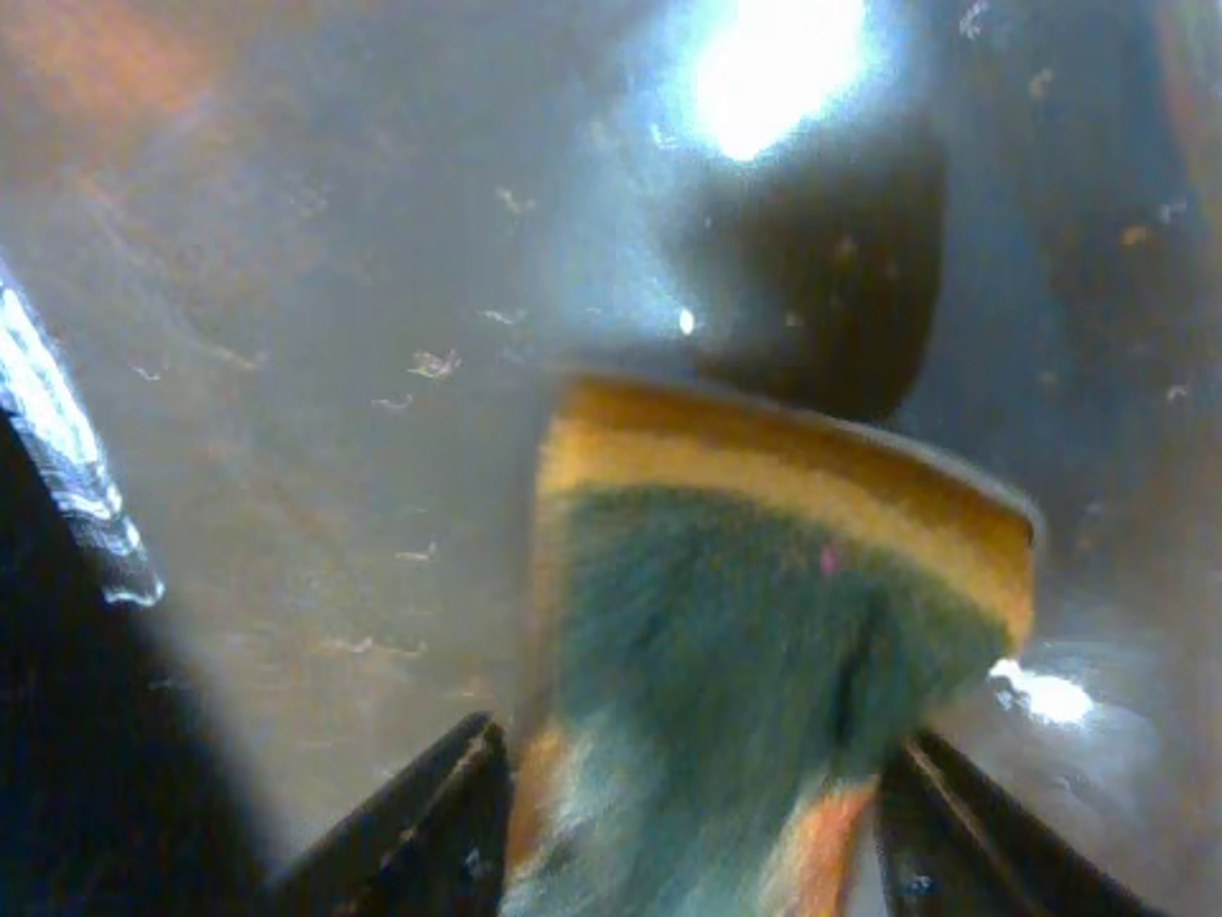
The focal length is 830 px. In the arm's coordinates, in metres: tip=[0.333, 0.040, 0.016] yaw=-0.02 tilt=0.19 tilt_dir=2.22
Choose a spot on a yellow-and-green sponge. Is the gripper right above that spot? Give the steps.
Yellow-and-green sponge: pixel (775, 612)
Spot straight below the gripper: (706, 671)
Gap right in the picture ~ 0.009 m
Gap up in the picture ~ 0.016 m
Picture right, in the arm's axes = (cos(yaw), sin(yaw)) = (cos(-0.02), sin(-0.02)) = (1.000, -0.020)
Picture up, in the arm's axes = (-sin(yaw), cos(yaw)) = (0.020, 1.000)
Move = gap right * picture right + gap up * picture up = 0.009 * (1.000, -0.020) + 0.016 * (0.020, 1.000) = (0.009, 0.016) m
New position = tip + move = (0.333, 0.040) + (0.009, 0.016) = (0.342, 0.056) m
Distance to move = sqrt(0.009**2 + 0.016**2) = 0.018 m
Lined up (within 0.02 m)? 0.018 < 0.02, so yes
